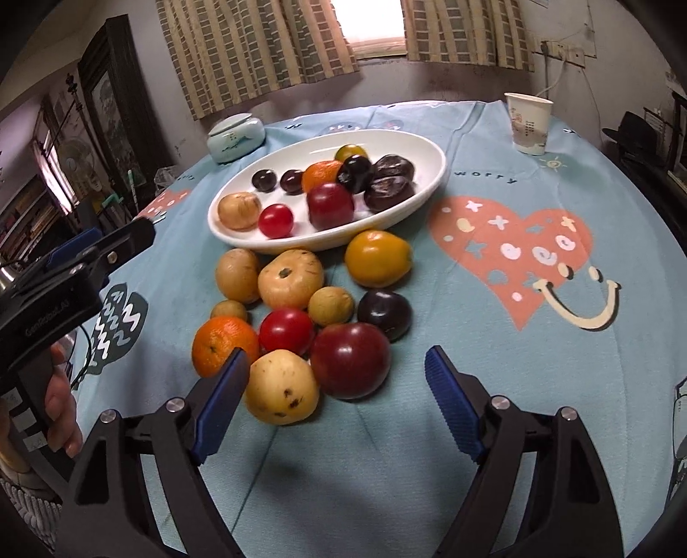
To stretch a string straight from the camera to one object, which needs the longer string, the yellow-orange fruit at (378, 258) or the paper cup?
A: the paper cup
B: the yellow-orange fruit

A: the paper cup

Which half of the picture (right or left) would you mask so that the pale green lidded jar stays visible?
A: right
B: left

A: right

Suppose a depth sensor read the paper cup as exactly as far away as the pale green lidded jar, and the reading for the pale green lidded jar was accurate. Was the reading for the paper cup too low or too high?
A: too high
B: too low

A: too high

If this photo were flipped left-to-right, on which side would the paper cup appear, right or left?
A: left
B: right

A: left

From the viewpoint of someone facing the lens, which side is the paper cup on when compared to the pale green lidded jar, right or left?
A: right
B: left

B: left

